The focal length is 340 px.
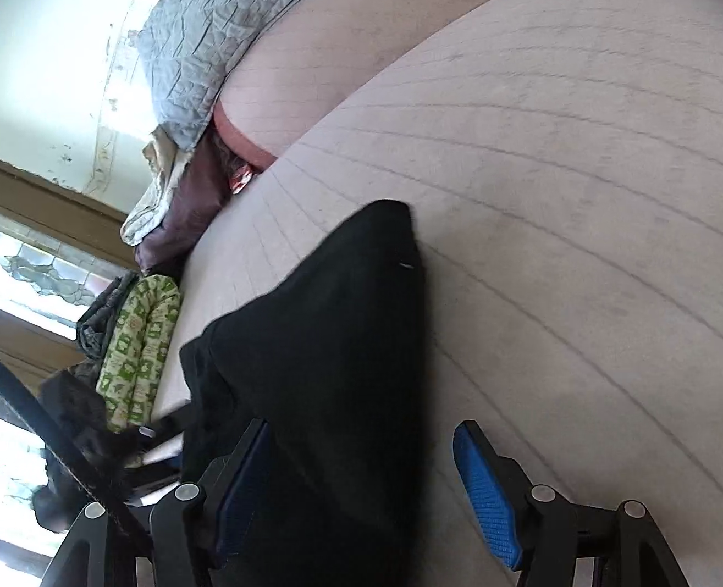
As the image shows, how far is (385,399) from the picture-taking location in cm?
13.7

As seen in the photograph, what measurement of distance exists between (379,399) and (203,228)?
0.784 meters

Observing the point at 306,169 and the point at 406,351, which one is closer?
the point at 406,351

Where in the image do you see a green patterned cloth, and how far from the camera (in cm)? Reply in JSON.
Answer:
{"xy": [141, 353], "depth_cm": 64.2}

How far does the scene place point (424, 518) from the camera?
0.375 feet

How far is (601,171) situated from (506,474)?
131 millimetres

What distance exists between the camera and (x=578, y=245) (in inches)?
4.54

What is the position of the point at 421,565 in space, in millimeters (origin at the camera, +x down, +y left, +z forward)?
(109, -25, 103)

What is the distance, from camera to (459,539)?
0.324ft

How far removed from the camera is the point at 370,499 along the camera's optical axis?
0.118 meters

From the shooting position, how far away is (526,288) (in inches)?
5.01

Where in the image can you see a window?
(9, 265)

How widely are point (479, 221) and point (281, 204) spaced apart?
32.3cm

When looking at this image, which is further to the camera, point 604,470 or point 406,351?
point 406,351

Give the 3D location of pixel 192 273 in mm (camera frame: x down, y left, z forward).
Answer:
(-59, 416, 764)

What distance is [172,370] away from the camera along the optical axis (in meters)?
0.569

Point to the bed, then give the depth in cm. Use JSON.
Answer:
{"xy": [614, 232], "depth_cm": 10.4}

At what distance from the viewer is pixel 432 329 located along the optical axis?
157 millimetres

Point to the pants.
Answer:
(322,369)

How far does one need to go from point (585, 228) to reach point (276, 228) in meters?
0.351

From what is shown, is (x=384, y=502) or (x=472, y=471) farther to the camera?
(x=384, y=502)
